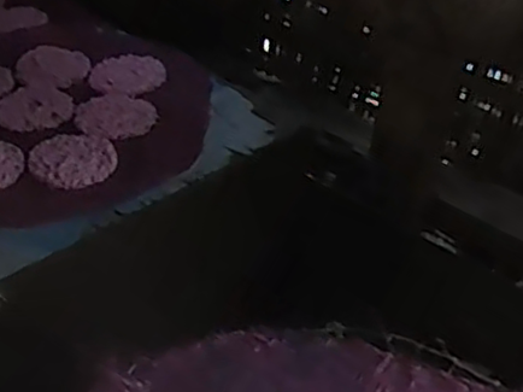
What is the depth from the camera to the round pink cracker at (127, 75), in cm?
83.3
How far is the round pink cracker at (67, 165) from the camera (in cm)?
71.1
